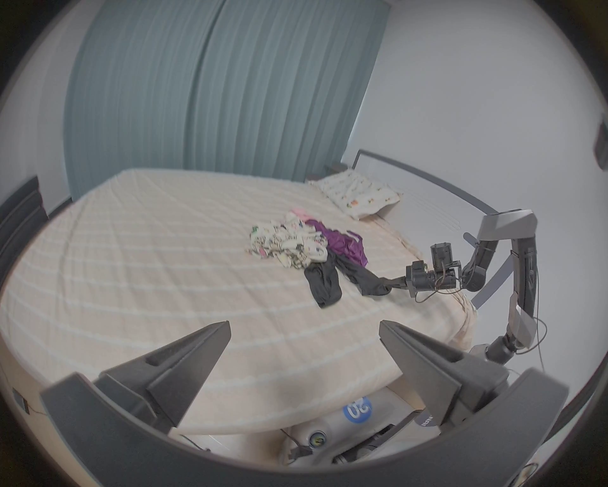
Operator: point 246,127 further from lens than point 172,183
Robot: yes
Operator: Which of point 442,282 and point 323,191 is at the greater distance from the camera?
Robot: point 323,191
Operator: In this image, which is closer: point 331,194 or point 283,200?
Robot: point 283,200
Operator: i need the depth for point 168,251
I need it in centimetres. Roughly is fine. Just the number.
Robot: 43
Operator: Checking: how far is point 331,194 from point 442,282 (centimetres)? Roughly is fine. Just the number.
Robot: 100
